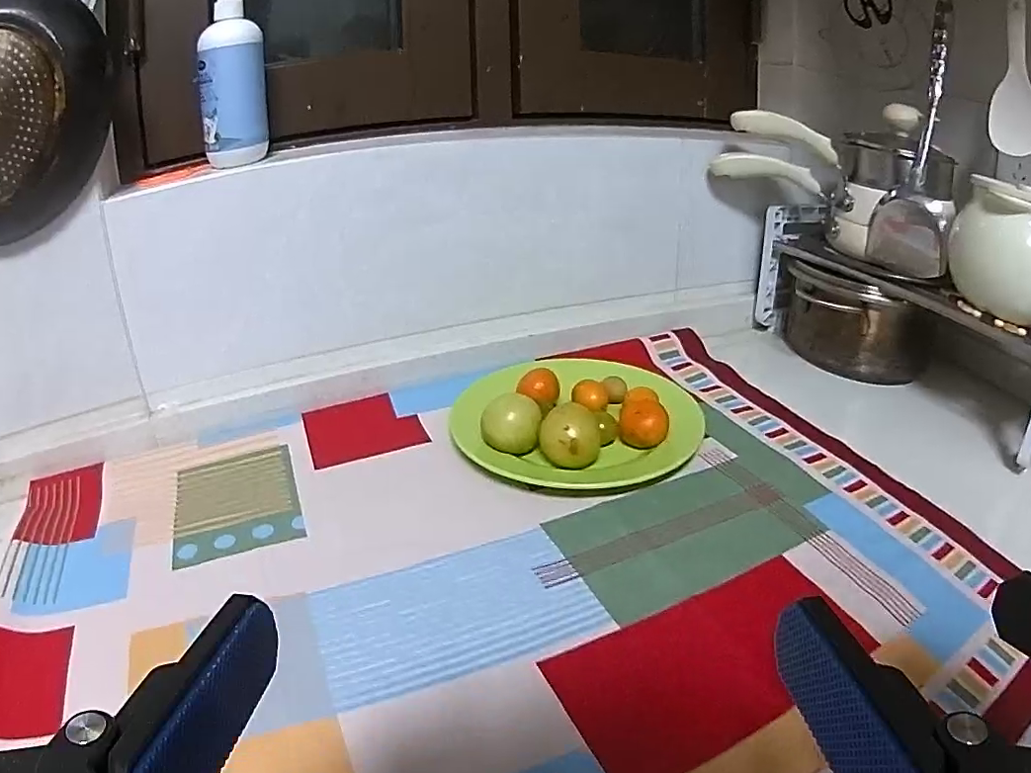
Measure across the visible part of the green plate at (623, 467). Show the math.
True size ≈ 22.0 cm
Edge pixels: (449, 425), (704, 425)
Size in the image = 704 - 449 = 255 px
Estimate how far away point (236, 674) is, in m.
0.089
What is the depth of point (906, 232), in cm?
51.9
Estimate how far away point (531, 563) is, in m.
0.392
